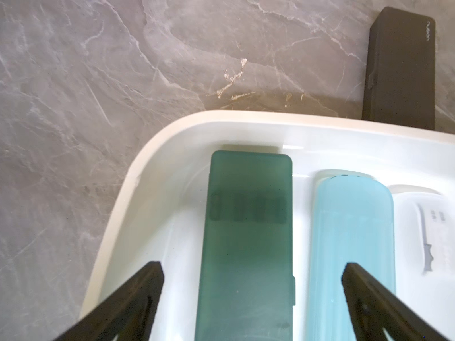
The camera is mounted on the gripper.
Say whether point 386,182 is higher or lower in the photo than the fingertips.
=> Higher.
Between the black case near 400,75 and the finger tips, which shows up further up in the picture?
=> The black case near 400,75.
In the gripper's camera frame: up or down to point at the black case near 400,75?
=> Up.
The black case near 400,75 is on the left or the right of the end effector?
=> Right.
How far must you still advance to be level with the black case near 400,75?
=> 0.18m.
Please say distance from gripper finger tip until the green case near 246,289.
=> 0.06m.
